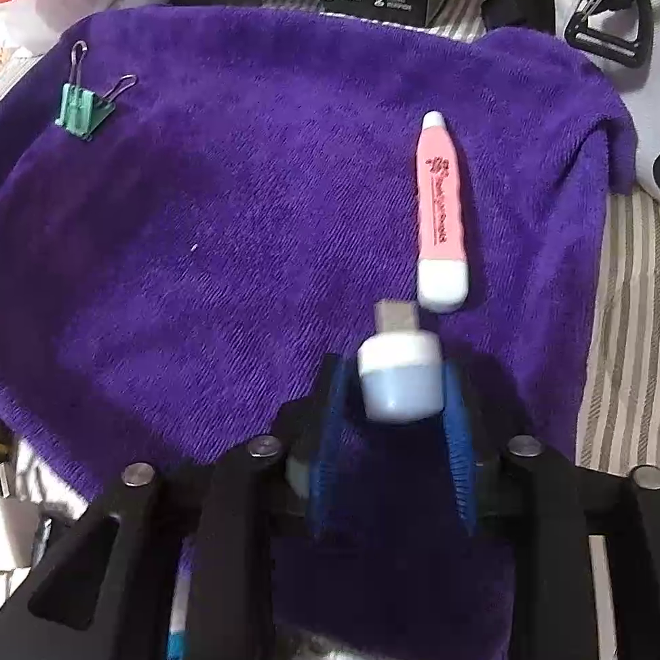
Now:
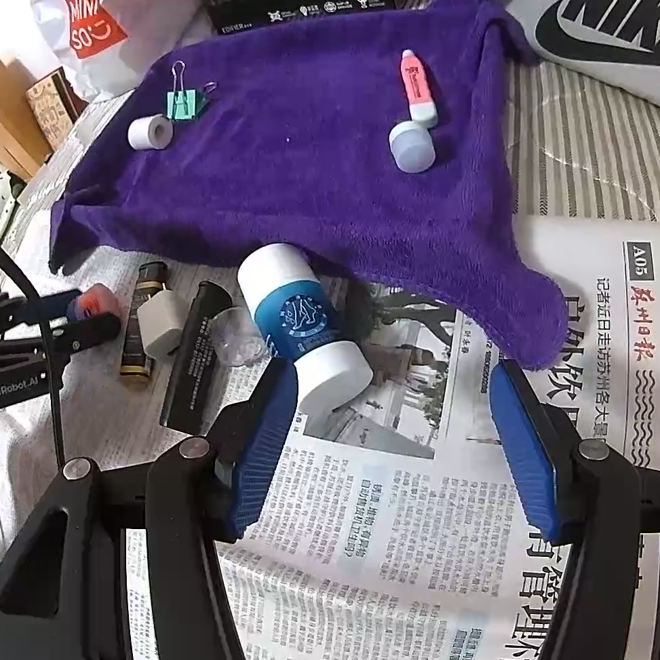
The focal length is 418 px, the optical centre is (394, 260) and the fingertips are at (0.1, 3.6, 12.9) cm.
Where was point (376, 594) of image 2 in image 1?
out of view
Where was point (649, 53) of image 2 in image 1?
out of view
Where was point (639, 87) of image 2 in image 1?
out of view
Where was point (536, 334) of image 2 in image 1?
out of view
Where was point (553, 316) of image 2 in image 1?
out of view
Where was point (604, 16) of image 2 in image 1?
out of view
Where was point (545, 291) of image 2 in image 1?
out of view
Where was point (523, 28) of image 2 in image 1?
[639, 140]
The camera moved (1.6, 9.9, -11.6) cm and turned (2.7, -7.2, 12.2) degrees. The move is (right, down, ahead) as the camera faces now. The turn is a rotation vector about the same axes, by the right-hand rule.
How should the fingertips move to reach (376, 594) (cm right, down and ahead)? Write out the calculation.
In image 1: out of view, so can't triangulate
Estimated depth ≈ 12.4 cm
Right of the camera ≈ -0.7 cm
Down from the camera ≈ 13.0 cm
Offset = (right, down, depth) - fingertips = (-0.7, 13.0, 12.4) - (0.1, 3.6, 12.9) = (-0.8, 9.4, -0.5) cm
If I closed now, would that point be between the fingertips? no
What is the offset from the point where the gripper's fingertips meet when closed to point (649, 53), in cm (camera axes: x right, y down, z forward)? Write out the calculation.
In image 1: out of view, so can't triangulate
Estimated depth ≈ 19.6 cm
Right of the camera ≈ 15.5 cm
Down from the camera ≈ -12.6 cm
Offset = (right, down, depth) - fingertips = (15.5, -12.6, 19.6) - (0.1, 3.6, 12.9) = (15.4, -16.2, 6.7) cm
If I closed now, would that point be between the fingertips? no
